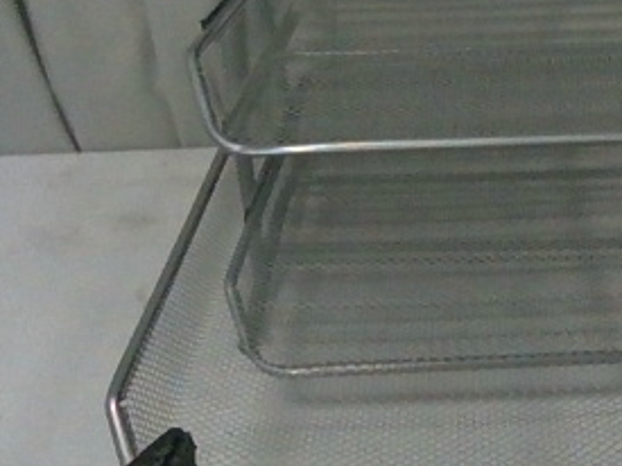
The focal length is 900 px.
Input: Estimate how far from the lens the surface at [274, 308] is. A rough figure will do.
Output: 575 millimeters
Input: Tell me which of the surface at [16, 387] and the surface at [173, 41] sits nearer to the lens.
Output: the surface at [16, 387]
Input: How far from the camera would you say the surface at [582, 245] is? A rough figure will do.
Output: 588 millimeters
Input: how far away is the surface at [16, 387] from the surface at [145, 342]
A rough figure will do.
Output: 224 millimeters
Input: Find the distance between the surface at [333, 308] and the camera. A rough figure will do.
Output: 567 millimeters
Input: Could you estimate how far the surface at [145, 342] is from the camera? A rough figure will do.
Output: 355 millimeters
